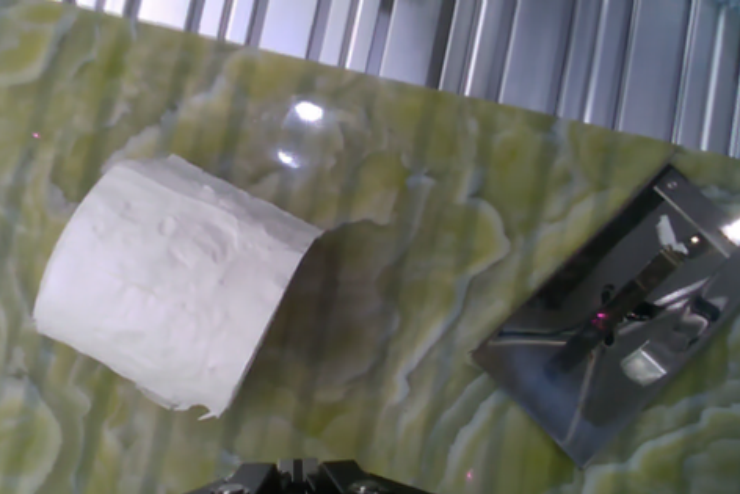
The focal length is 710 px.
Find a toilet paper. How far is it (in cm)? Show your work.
Position in the image: (173, 264)
Edge pixels: (68, 225), (263, 329)
Span in the image = √((263 - 68)² + (329 - 225)²) = 221 px
Actual span ≈ 10.6 cm
Distance from the camera = focal length · actual span / span in the image = 710 · 10.6 / 221 = 34.1 cm
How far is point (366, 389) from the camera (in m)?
0.43
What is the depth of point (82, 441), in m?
0.42
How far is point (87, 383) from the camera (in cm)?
42.7
